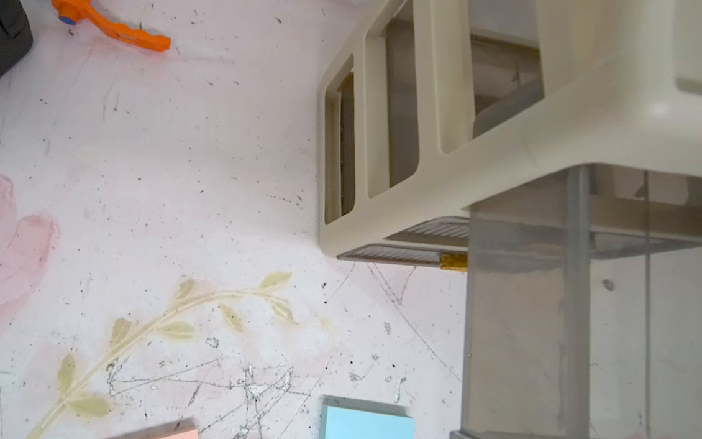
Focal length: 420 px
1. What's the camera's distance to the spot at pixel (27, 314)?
25.3 centimetres.
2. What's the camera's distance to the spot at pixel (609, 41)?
15.2 centimetres.
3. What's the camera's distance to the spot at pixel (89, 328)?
27.0 centimetres.
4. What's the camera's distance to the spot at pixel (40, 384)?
24.7 centimetres.
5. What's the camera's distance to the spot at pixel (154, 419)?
27.7 centimetres.
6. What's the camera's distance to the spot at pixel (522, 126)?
17.5 centimetres.
